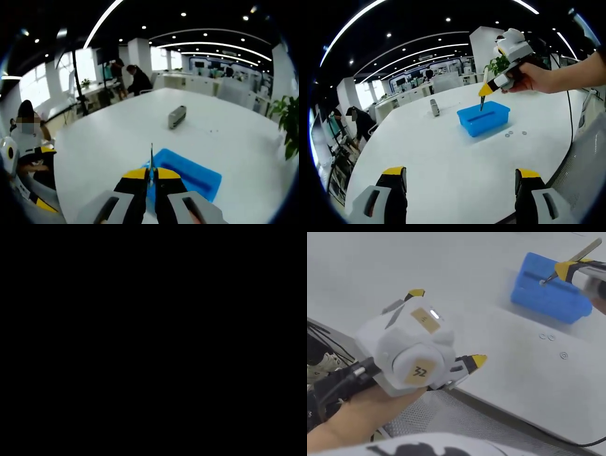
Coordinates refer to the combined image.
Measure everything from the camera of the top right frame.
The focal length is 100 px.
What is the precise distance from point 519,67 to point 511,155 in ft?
0.69

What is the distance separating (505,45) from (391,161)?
47.4 cm

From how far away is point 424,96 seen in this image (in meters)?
2.47

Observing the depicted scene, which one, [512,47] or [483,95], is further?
[483,95]

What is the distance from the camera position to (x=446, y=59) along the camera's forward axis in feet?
15.11

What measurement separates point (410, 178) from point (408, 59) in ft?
18.40

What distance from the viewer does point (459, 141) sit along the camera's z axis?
0.31 meters

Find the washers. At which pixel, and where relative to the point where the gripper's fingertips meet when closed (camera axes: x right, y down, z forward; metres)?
[511, 133], offset (0.157, -0.019, 0.176)

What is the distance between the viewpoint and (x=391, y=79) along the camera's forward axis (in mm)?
4250

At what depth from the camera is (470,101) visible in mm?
609

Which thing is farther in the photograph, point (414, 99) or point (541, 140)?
point (414, 99)

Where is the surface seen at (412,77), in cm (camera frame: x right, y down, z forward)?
(-269.4, -240.0, 457.0)

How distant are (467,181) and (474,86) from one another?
3.232 ft

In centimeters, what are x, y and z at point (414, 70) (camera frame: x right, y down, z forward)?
(-262.3, -279.3, 446.9)

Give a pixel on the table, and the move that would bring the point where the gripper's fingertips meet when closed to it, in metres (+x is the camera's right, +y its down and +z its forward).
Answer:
(438, 154), offset (-0.073, 0.040, 0.157)

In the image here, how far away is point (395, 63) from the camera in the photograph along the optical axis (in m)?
3.51

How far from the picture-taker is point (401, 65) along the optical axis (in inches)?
159.80

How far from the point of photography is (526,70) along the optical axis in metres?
0.16

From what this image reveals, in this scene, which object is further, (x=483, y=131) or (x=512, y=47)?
(x=483, y=131)
